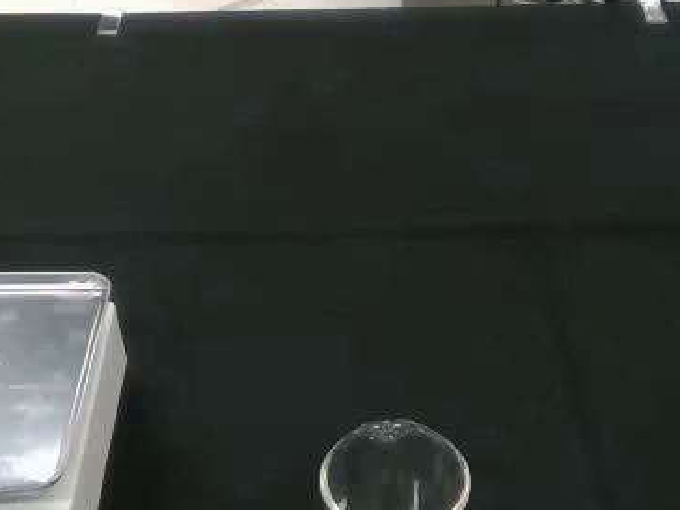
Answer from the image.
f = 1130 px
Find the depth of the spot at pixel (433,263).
775 mm
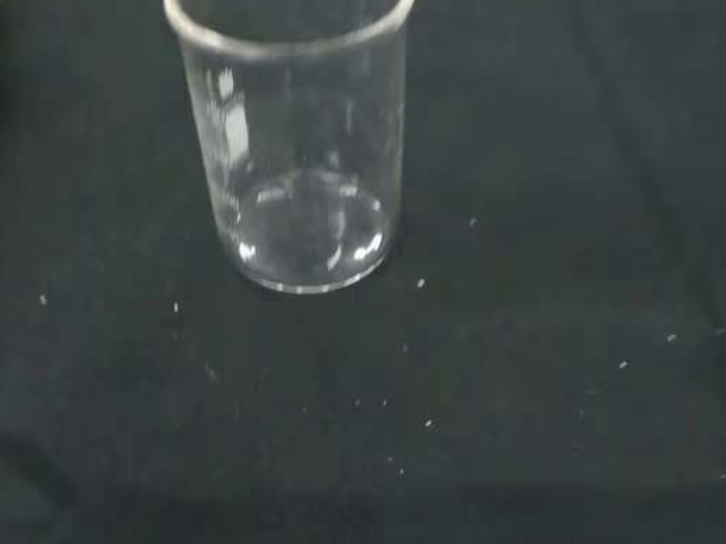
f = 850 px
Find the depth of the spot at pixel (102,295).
282 mm
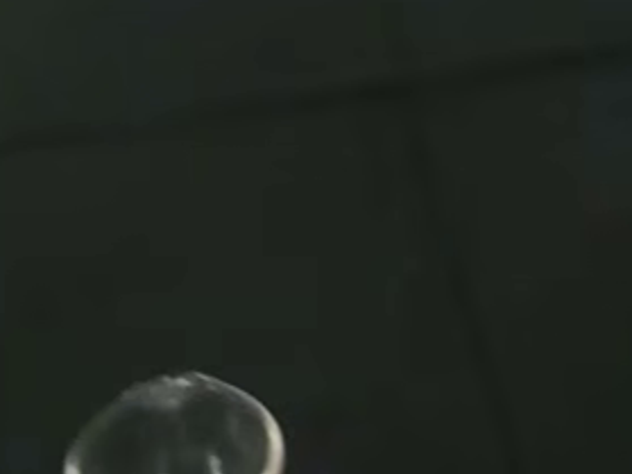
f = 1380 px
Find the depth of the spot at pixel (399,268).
624 mm
